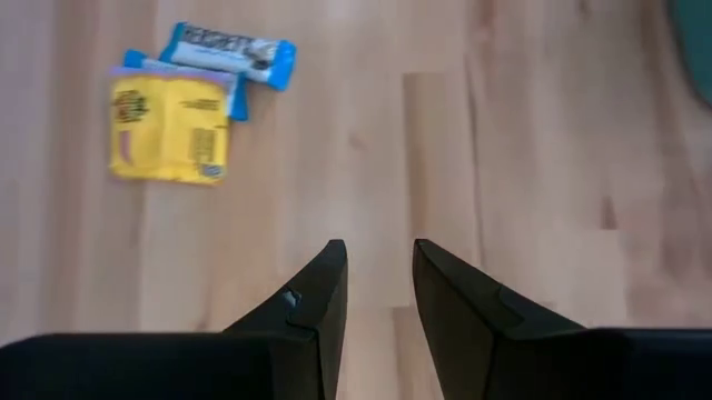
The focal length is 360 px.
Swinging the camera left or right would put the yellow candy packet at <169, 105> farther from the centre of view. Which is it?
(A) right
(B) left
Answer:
A
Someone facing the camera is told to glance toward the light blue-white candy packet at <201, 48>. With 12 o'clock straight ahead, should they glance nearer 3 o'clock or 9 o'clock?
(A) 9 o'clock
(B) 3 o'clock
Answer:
B
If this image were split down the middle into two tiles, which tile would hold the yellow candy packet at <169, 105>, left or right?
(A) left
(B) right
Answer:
A
